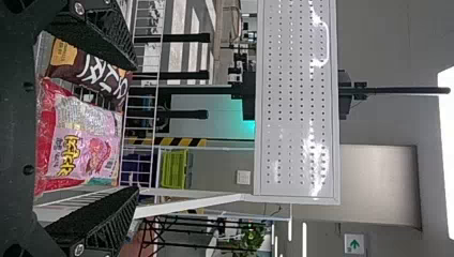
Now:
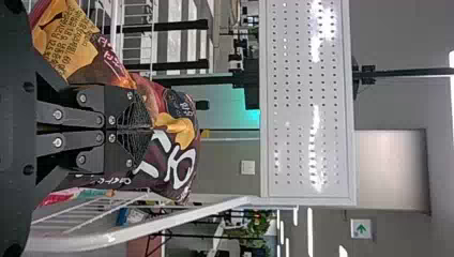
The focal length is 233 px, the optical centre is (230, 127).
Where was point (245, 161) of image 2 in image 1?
[241, 171]
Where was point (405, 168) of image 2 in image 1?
[397, 183]
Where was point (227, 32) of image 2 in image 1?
[228, 46]
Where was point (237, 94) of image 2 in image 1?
[235, 105]
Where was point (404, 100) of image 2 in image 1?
[396, 117]
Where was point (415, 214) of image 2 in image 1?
[407, 230]
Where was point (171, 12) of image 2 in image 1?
[175, 25]
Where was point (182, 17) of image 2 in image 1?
[185, 30]
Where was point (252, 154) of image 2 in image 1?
[247, 164]
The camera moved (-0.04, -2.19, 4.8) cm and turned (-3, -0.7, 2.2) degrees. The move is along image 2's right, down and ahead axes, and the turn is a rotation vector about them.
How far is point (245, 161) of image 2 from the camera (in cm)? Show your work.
In image 1: (241, 171)
Lens distortion: small
With the camera's turn undone = (241, 171) rotated by (3, 0.7, -2.2) degrees = (245, 158)
Shift in y = 158 - 161 = -3 px, too small to triangulate
Depth ≈ 215.1 cm
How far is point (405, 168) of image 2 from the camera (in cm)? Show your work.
In image 1: (397, 183)
Lens distortion: small
With the camera's turn undone = (397, 183) rotated by (3, 0.7, -2.2) degrees = (401, 164)
Shift in x = 401 - 405 = -4 px, too small to triangulate
Depth ≈ 197.3 cm
